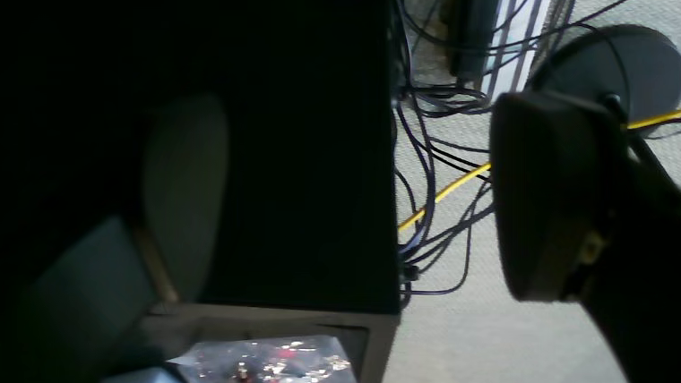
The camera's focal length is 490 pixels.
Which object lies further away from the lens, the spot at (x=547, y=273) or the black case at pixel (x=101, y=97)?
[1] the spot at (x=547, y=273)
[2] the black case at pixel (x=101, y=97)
[2] the black case at pixel (x=101, y=97)
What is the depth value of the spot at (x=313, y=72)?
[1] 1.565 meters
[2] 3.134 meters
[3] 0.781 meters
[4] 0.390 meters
[4] 0.390 meters
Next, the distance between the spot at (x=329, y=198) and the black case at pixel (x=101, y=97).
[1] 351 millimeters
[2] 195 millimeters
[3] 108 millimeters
[2] 195 millimeters
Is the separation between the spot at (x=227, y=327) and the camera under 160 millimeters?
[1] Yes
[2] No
[2] No
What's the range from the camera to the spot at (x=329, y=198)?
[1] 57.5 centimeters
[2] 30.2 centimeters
[2] 30.2 centimeters
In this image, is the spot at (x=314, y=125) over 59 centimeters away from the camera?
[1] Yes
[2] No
[2] No
